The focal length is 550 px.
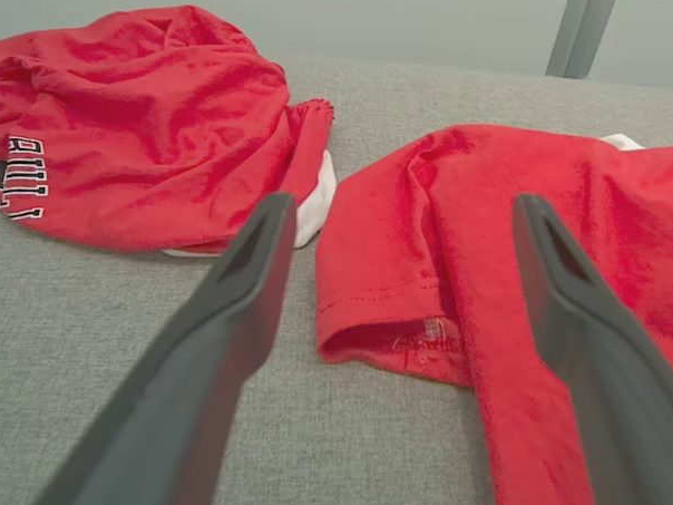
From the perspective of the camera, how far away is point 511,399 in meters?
0.192

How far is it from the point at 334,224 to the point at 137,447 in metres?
0.176

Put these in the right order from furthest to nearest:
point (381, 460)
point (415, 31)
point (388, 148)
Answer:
1. point (415, 31)
2. point (388, 148)
3. point (381, 460)

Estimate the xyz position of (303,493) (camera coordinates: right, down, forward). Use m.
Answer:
(-0.010, 0.079, 0.192)

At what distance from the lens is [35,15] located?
71.2cm

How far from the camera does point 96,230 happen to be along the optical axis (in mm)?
256

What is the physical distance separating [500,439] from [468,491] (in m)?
0.023

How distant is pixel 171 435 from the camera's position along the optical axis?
0.227 ft

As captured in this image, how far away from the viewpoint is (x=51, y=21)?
719mm

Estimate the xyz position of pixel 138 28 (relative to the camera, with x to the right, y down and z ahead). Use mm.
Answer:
(-139, -158, 377)

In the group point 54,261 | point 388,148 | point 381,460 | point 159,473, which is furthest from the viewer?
point 388,148

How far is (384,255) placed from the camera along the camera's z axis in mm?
230

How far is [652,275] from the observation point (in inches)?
8.19

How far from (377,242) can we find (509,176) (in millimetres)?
71

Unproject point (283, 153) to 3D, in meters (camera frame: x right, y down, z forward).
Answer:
(-0.027, -0.052, 0.283)

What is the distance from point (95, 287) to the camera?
0.809 ft

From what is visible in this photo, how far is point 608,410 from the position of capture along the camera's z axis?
0.221 ft

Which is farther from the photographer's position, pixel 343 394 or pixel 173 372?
pixel 343 394

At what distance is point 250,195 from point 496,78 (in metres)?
0.283

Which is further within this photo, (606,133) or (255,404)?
(606,133)

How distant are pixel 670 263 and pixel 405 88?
25.0cm

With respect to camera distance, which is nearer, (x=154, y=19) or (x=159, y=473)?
(x=159, y=473)

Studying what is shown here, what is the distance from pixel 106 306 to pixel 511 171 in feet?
0.616
